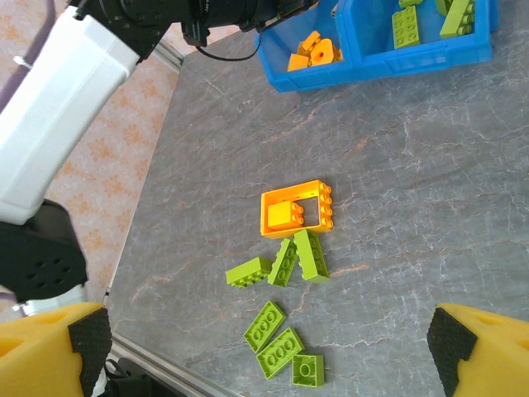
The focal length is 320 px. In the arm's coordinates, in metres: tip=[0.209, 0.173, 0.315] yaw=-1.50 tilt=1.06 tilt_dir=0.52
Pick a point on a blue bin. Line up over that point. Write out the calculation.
Blue bin: at (360, 29)
Spot straight below the gripper: (459, 341)
Offset right in the picture ≈ -0.014 m
Offset up in the picture ≈ 0.367 m
Picture right, in the arm's axes = (cos(yaw), sin(yaw)) = (cos(-1.50), sin(-1.50)) = (0.071, -0.997)
Picture up, in the arm's axes = (-sin(yaw), cos(yaw)) = (0.997, 0.071)
Move = offset right × picture right + offset up × picture up = -0.014 × (0.071, -0.997) + 0.367 × (0.997, 0.071) = (0.365, 0.040) m
Target = tip + move = (0.209, 0.173) + (0.365, 0.040) = (0.574, 0.213) m
Distance to move = √(0.365² + 0.040²) = 0.367 m
Lined up already (within 0.02 m)? 0.367 ≥ 0.02, so no
